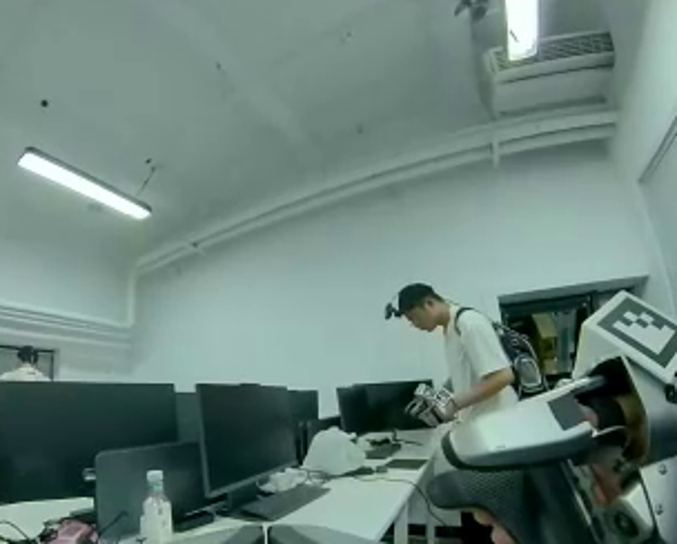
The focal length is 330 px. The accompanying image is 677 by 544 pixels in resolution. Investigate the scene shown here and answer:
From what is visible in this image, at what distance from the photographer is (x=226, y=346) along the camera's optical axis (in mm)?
3066

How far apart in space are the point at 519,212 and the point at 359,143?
1434 millimetres

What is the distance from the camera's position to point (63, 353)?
2.71 metres

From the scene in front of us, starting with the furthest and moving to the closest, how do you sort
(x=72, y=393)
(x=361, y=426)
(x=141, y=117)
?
(x=141, y=117) > (x=361, y=426) > (x=72, y=393)

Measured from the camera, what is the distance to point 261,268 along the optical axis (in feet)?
10.60

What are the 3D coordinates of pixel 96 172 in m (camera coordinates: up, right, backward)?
(1.047, -2.134, -2.668)

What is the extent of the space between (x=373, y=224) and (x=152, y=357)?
2734mm

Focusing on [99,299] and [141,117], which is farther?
[99,299]

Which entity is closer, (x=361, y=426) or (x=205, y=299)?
(x=361, y=426)

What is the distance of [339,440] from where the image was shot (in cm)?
144.7

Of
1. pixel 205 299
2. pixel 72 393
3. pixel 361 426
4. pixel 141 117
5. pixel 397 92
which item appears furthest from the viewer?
pixel 205 299

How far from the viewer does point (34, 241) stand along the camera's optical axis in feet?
8.30

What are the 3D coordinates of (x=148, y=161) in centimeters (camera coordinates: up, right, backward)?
(108.9, -165.2, -280.0)

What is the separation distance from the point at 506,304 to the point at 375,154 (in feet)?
5.22

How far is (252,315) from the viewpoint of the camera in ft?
10.12

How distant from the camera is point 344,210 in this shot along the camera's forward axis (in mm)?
3161

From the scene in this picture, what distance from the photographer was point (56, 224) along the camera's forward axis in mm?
2806

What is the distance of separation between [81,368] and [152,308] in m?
1.08

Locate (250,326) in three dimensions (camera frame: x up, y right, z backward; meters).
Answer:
(-0.495, -0.813, -3.057)

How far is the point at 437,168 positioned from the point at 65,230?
3.56 m

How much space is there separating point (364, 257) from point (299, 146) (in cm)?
111.4

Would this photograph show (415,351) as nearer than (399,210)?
Yes

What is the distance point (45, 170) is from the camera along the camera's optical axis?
1.86 m
